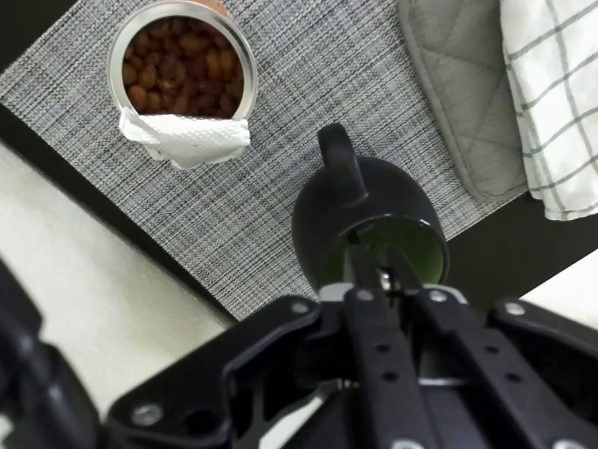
How much further from the lens than the grey placemat @ (222, 212) is pixel (575, 288)?
[A] 14.6 centimeters [B] 9.3 centimeters
Answer:
[B] 9.3 centimeters
Depth reading at pixel (246, 206)?
[A] 24.2 centimeters [B] 38.4 centimeters
Answer:
[B] 38.4 centimeters
Can you tell me whether pixel (596, 220) or pixel (84, 184) is closer to the camera?
[A] pixel (596, 220) [B] pixel (84, 184)
Answer:
[B] pixel (84, 184)
Is the separation between pixel (132, 149) and the camera under 49 centimeters?
[A] Yes [B] No
Answer:
[A] Yes
